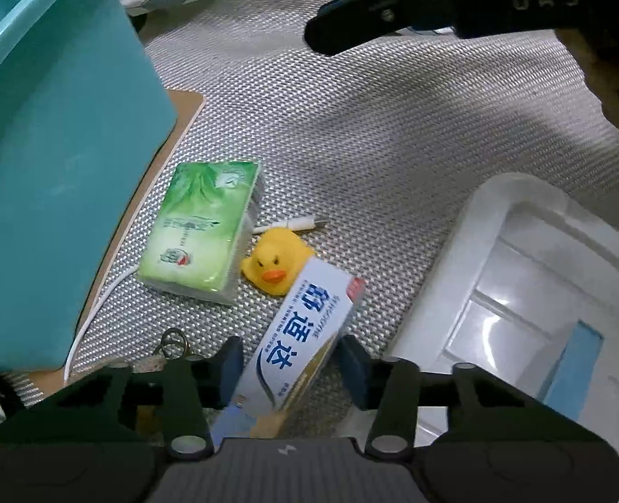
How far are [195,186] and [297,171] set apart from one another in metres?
0.061

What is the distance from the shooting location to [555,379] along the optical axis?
135mm

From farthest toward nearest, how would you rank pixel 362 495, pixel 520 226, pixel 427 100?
pixel 427 100
pixel 520 226
pixel 362 495

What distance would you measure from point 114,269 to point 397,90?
226 mm

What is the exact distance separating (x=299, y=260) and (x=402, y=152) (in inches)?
3.70

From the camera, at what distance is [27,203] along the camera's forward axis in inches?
5.04

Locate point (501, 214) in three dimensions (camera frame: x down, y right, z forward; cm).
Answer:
(-2.0, 10.1, 16.1)

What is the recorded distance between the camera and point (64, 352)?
0.183m

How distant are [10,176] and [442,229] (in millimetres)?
223

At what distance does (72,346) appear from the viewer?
0.625ft

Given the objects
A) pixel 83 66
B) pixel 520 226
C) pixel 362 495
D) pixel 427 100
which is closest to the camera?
pixel 362 495

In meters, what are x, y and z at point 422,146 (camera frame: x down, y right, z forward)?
(-0.065, 0.070, 0.198)

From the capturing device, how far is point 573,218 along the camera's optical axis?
6.08 inches

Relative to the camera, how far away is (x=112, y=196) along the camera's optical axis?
0.194 metres

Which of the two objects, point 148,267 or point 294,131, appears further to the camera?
point 294,131

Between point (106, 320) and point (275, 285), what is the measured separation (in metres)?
0.121

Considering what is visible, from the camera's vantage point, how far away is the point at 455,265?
0.155 m

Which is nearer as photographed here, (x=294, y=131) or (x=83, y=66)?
(x=83, y=66)

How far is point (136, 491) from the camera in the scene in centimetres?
4.1

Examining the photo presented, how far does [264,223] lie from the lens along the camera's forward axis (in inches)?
7.74

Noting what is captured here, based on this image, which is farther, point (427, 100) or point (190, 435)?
point (427, 100)

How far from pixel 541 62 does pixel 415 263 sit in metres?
0.206

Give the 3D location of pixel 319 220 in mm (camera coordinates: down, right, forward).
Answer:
(-17, 6, 190)
